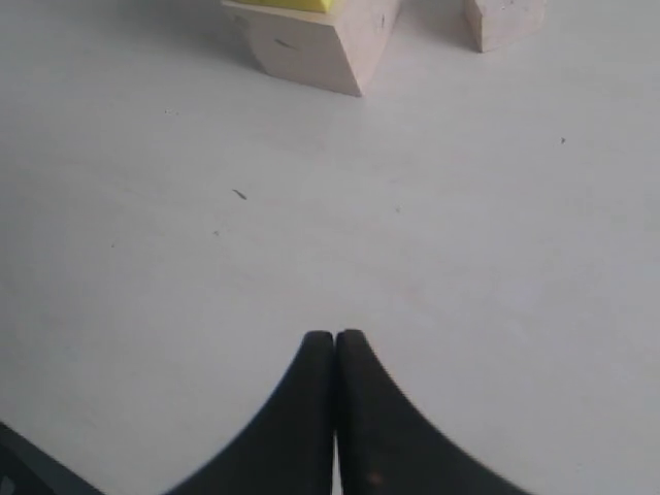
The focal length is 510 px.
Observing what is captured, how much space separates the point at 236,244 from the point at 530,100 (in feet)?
0.712

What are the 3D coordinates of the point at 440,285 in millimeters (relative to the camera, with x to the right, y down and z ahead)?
(69, 35, 310)

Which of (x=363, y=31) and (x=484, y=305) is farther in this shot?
(x=363, y=31)

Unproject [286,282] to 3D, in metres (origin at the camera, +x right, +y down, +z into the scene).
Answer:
(-0.028, 0.036, 0.339)

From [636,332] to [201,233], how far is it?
278 millimetres

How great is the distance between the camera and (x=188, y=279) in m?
0.361

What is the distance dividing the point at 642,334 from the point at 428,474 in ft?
0.857

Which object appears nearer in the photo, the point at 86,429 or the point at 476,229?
the point at 476,229

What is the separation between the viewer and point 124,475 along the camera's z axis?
33.5 cm

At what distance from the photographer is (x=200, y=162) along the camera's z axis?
0.386 m

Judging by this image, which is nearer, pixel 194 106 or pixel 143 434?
pixel 143 434

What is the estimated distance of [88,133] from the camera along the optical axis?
16.82 inches

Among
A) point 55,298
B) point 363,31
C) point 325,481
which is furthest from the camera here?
point 55,298

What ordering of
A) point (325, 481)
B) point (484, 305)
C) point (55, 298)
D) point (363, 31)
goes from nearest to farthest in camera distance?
point (325, 481) < point (484, 305) < point (363, 31) < point (55, 298)

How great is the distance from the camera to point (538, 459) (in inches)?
10.66

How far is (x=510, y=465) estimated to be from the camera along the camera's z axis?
10.78 inches

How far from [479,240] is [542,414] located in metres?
0.101

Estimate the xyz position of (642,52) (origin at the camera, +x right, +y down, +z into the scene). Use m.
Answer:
(0.194, -0.109, 0.316)

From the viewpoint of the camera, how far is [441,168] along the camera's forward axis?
330 mm

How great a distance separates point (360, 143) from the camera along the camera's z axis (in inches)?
13.87

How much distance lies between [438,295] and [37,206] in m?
0.329

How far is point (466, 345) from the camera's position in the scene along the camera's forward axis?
0.296 metres
